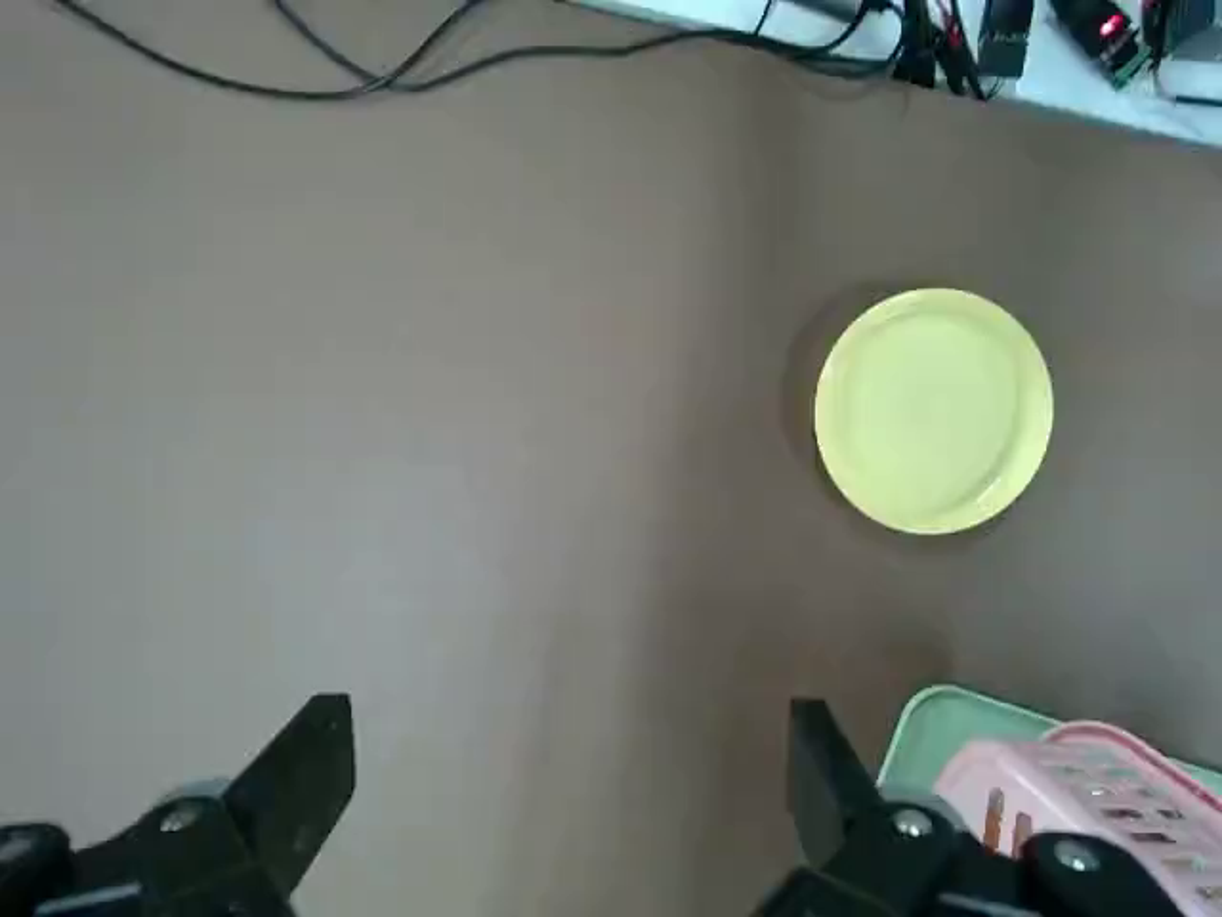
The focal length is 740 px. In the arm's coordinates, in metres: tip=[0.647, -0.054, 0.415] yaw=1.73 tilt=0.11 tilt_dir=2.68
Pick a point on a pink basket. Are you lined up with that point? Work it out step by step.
Pink basket: at (1159, 810)
Going straight down, the gripper lands at: (579, 513)
Offset right in the picture ≈ 0.261 m
Offset up in the picture ≈ -0.113 m
Picture right, in the arm's axes = (cos(yaw), sin(yaw)) = (cos(1.73), sin(1.73)) = (-0.159, 0.987)
Picture up, in the arm's axes = (-sin(yaw), cos(yaw)) = (-0.987, -0.159)
Move = offset right × picture right + offset up × picture up = 0.261 × (-0.159, 0.987) + (-0.113) × (-0.987, -0.159) = (0.070, 0.276) m
New position = tip + move = (0.647, -0.054) + (0.070, 0.276) = (0.717, 0.222) m
Length of the move = √(0.070² + 0.276²) = 0.285 m
Lined up (within 0.02 m)? 0.285 ≥ 0.02, so no
